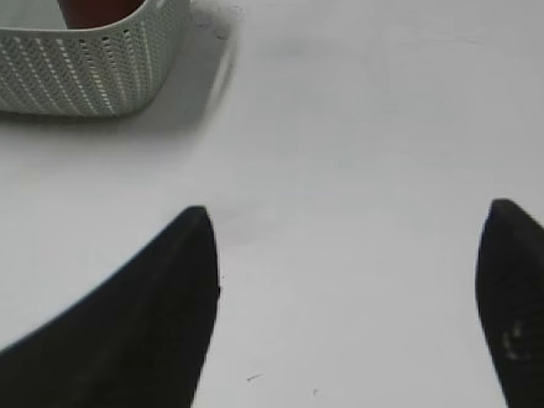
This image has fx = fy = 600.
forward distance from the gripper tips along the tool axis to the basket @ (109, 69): 227 mm
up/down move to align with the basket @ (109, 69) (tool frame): down 38 mm
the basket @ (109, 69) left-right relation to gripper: left
